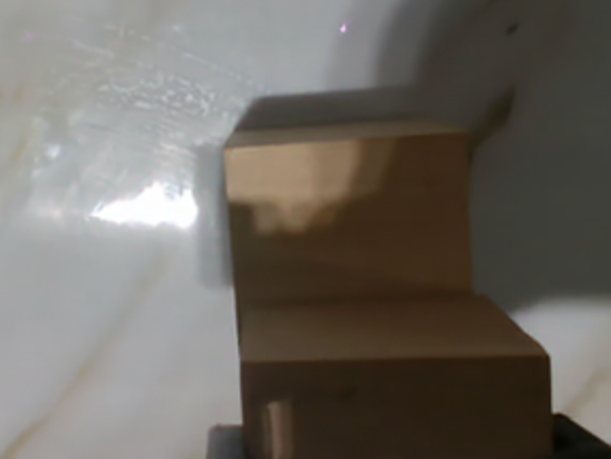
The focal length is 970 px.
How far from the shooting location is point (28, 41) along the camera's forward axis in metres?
0.29

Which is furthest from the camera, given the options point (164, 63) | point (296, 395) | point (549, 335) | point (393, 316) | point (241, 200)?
point (549, 335)

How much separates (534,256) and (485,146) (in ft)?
0.12

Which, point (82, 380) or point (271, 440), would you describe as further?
point (82, 380)

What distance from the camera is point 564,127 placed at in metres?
0.30

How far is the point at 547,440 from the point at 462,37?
6.04 inches

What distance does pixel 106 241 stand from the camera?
0.30 metres

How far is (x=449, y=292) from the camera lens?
0.25 meters

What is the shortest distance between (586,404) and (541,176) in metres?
0.07

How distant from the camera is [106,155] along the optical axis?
11.66 inches

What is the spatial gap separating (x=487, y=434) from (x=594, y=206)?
0.15 metres

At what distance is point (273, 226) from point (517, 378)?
88mm

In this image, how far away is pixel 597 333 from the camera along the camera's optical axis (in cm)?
31.3

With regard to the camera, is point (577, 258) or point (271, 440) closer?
point (271, 440)

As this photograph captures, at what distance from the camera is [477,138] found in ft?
0.98

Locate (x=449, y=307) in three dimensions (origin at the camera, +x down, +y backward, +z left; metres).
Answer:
(0.017, -0.210, -0.030)

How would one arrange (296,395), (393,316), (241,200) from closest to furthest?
(296,395), (393,316), (241,200)

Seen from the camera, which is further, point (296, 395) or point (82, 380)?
point (82, 380)

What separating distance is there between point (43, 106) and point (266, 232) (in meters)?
0.10

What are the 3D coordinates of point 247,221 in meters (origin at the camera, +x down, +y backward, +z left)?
(-0.002, -0.242, 0.014)

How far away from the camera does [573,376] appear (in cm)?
31.5

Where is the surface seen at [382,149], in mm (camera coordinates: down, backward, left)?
(-20, -240, -19)

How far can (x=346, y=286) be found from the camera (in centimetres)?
24.5
